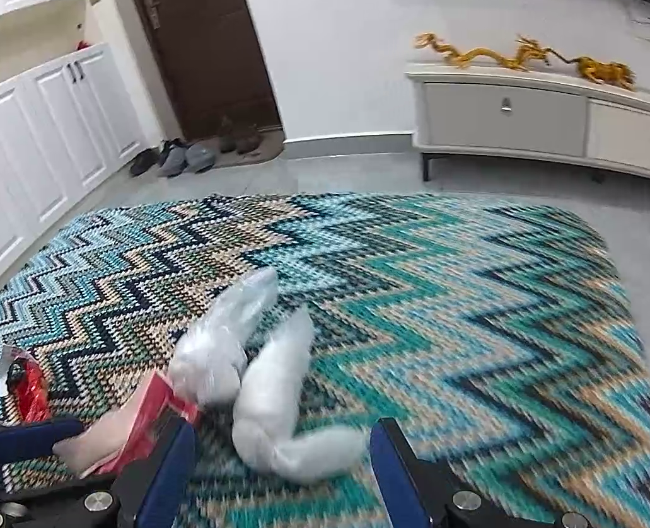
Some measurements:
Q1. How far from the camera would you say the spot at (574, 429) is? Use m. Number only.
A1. 0.131

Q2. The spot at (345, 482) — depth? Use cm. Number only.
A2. 13.4

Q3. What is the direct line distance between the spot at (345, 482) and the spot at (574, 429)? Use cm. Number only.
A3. 10.3

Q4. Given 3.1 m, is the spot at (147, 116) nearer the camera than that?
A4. yep

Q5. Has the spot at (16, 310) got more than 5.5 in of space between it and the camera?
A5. yep

